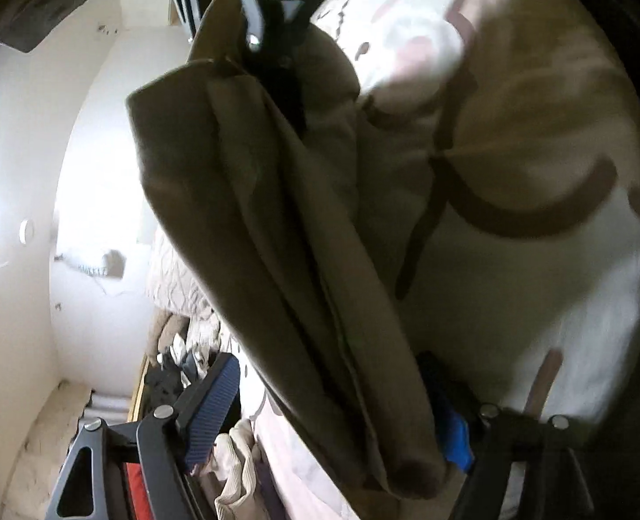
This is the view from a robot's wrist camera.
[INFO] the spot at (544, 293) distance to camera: 0.062 m
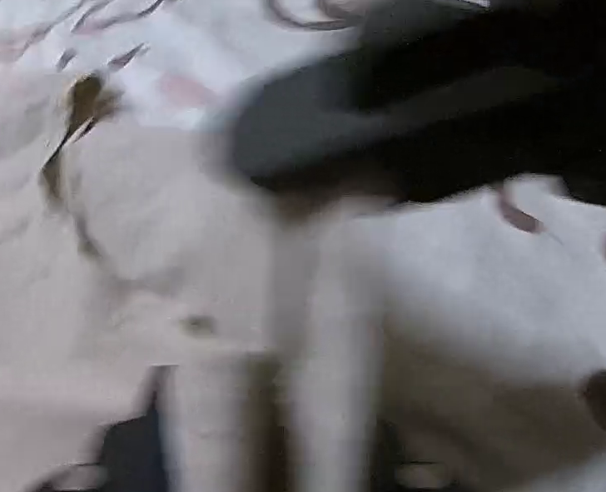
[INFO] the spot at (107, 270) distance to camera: 0.158 m
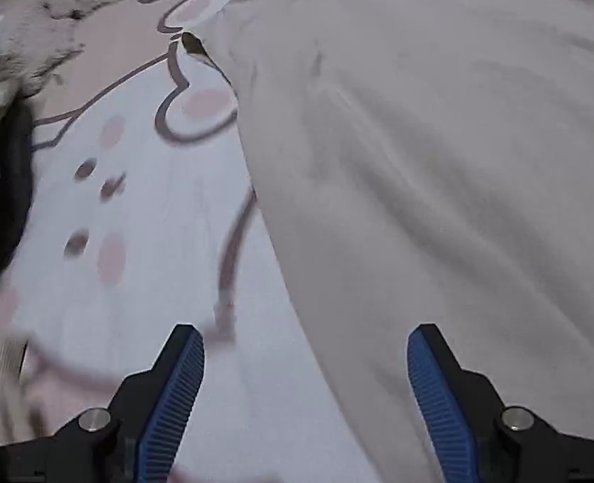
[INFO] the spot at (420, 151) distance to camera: 0.268 m
